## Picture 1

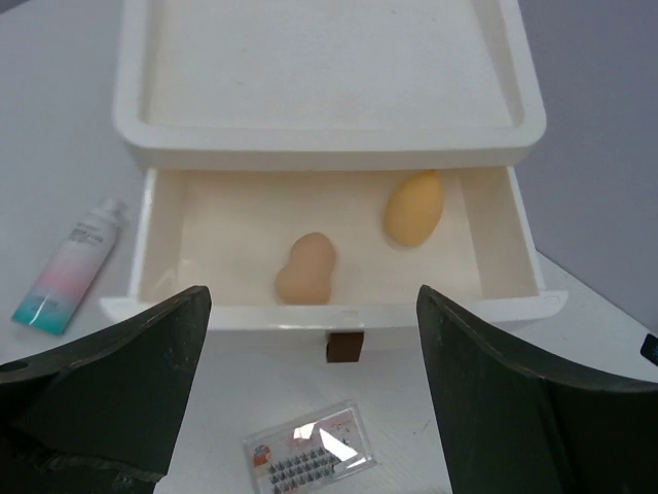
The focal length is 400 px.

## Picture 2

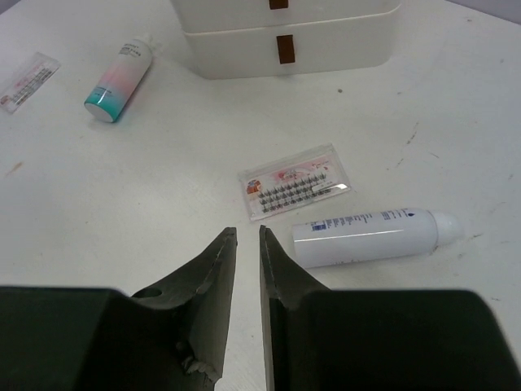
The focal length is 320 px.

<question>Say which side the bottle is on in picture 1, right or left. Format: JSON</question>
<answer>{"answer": "left"}</answer>
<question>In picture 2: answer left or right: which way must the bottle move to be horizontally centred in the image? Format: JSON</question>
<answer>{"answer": "left"}</answer>
